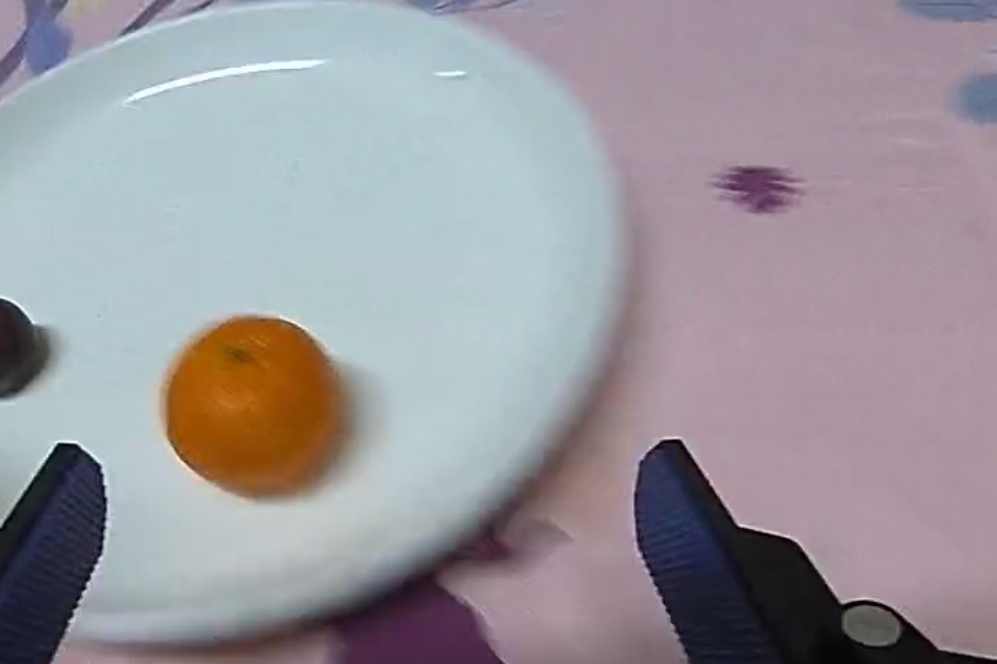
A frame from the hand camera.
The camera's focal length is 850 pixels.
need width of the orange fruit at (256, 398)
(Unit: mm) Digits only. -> 45
